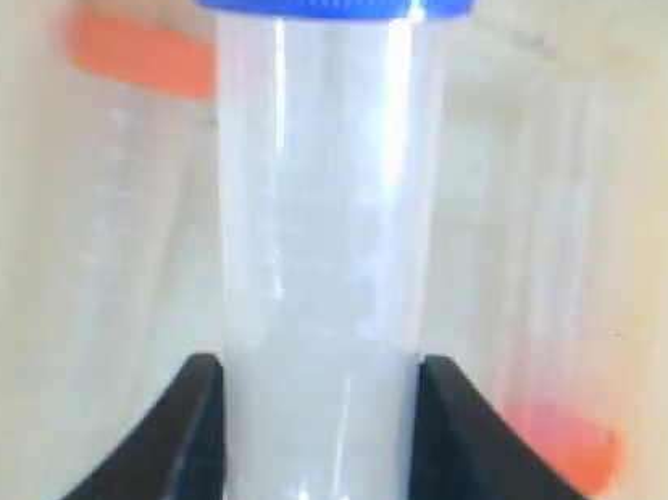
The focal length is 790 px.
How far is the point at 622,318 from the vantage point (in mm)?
234

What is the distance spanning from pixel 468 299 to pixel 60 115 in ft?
0.415

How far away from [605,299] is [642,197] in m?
0.031

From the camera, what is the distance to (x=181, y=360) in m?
0.237

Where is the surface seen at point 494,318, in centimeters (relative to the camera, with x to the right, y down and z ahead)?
(4.7, 2.0, 23.3)

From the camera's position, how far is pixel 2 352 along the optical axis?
234mm

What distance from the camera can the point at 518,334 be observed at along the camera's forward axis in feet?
0.770

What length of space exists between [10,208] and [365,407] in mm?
161

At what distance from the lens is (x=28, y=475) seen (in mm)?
244

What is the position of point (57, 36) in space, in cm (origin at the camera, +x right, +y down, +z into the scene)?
(-7.6, -5.9, 21.5)

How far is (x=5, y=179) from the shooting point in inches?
8.77

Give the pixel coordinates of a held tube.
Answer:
[328,205]

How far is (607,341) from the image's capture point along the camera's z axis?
0.774 feet

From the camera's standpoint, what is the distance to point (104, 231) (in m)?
0.226

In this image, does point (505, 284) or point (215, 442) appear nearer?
point (215, 442)

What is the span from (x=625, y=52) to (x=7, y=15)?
16.9cm

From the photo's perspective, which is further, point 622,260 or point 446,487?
point 622,260
